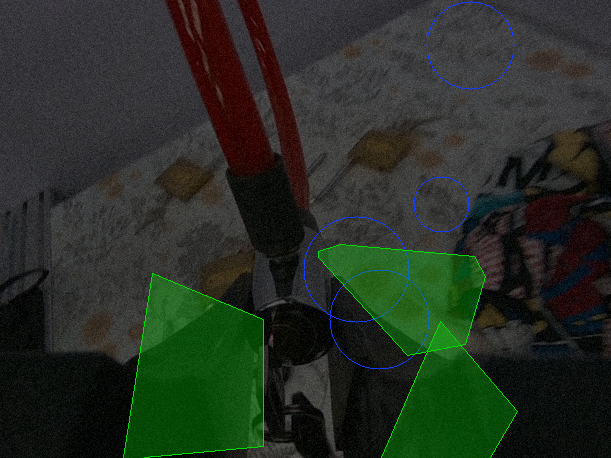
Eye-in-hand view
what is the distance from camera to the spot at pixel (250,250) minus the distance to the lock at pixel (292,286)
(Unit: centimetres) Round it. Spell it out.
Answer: thirty-three centimetres
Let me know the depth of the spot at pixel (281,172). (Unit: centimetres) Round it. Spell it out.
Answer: eleven centimetres
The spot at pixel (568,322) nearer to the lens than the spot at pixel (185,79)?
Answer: yes
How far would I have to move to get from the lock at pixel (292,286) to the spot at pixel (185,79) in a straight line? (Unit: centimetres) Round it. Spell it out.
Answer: fifty-nine centimetres
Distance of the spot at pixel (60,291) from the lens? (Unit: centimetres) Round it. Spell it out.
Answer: fifty centimetres
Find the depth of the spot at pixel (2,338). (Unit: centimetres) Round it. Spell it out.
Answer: forty-one centimetres
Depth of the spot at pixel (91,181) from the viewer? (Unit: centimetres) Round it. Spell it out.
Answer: sixty-seven centimetres
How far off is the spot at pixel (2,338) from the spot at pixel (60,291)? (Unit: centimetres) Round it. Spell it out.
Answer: nine centimetres
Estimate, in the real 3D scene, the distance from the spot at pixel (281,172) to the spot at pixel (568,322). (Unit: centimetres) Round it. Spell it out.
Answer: twenty-seven centimetres
